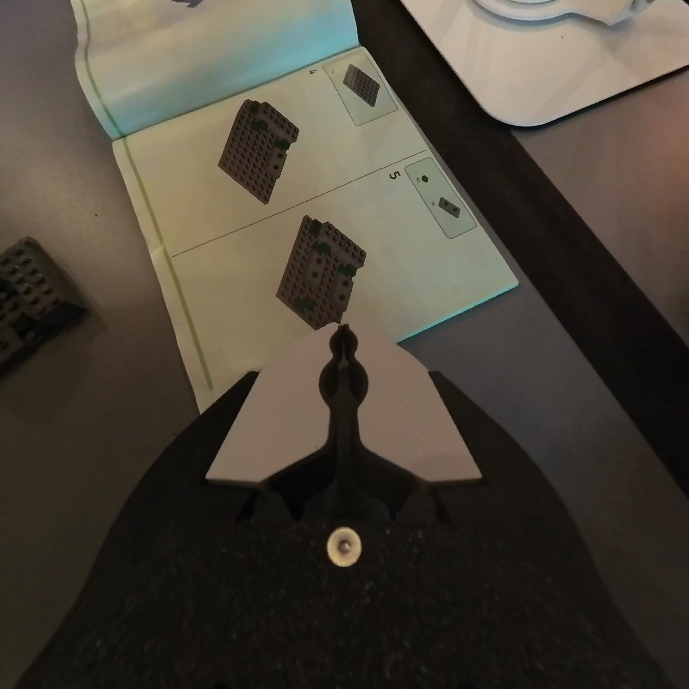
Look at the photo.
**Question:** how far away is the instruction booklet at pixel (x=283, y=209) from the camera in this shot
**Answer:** 17.1 centimetres

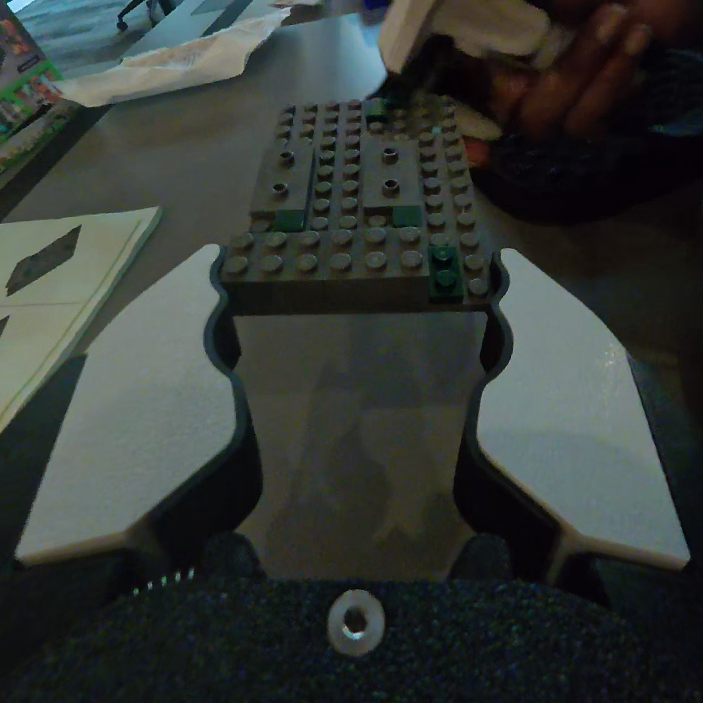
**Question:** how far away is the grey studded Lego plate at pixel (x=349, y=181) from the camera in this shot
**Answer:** 13.6 centimetres

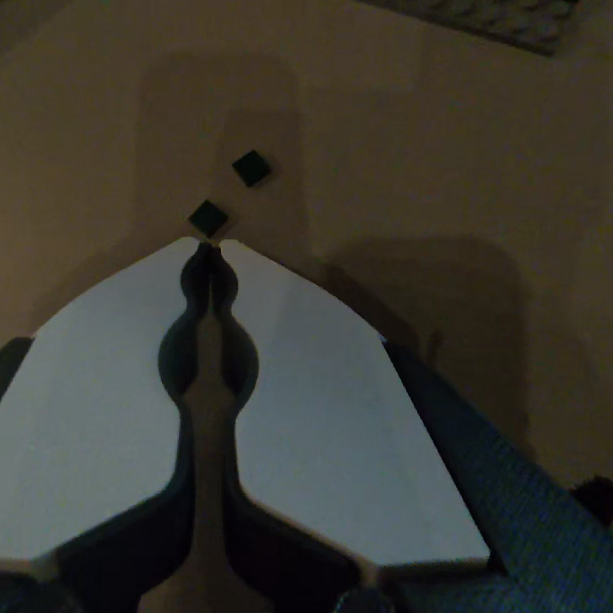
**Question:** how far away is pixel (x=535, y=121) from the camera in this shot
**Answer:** 17.0 centimetres

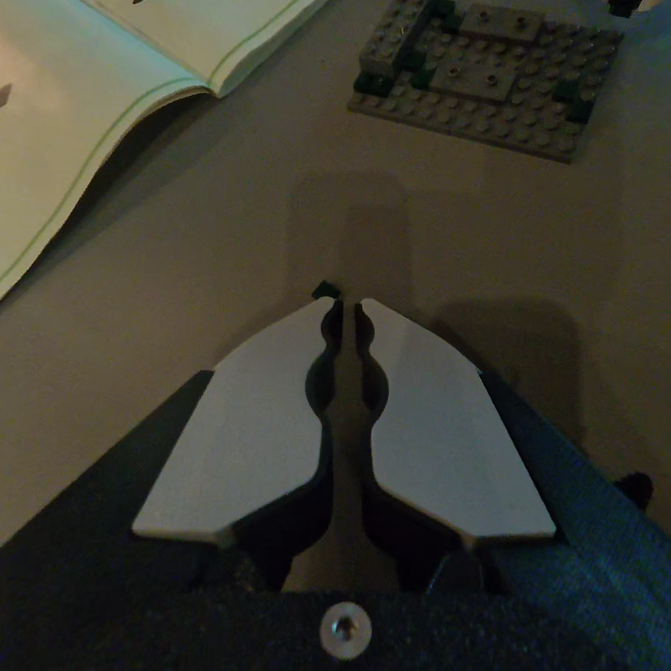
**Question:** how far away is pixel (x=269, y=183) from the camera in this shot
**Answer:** 19.1 centimetres

